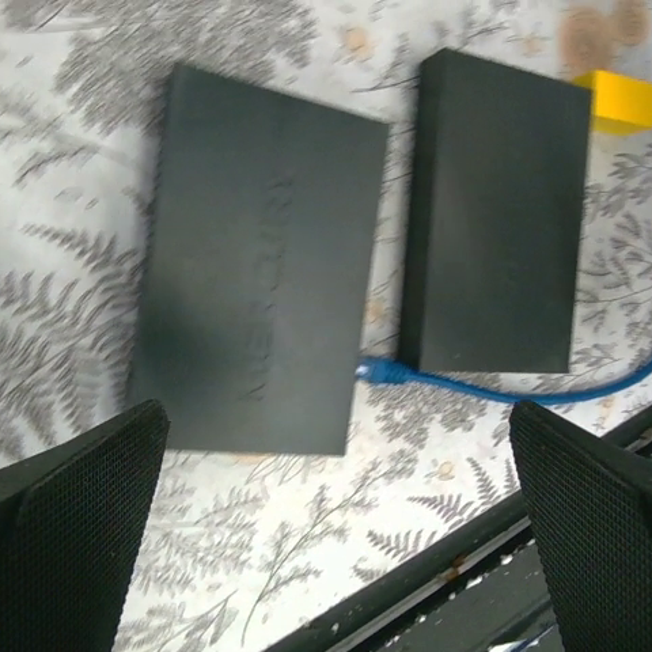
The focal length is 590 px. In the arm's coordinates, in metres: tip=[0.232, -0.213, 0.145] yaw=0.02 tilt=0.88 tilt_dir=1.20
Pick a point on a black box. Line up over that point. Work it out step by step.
Black box: pixel (504, 118)
Spot straight below the gripper: (234, 357)
Offset right in the image: about 0.140 m
Offset up in the image: about 0.115 m
Image right, in the arm's axes = (cos(yaw), sin(yaw)) = (cos(0.02), sin(0.02)) = (1.000, 0.020)
Image up, in the arm's axes = (-sin(yaw), cos(yaw)) = (-0.020, 1.000)
Move = offset right * image right + offset up * image up = 0.140 * (1.000, 0.020) + 0.115 * (-0.020, 1.000) = (0.138, 0.118) m
Target = tip + move = (0.232, -0.213) + (0.138, 0.118) = (0.370, -0.095) m
Length of the move = sqrt(0.138^2 + 0.118^2) = 0.182 m
Lined up already (within 0.02 m)? 0.182 >= 0.02, so no
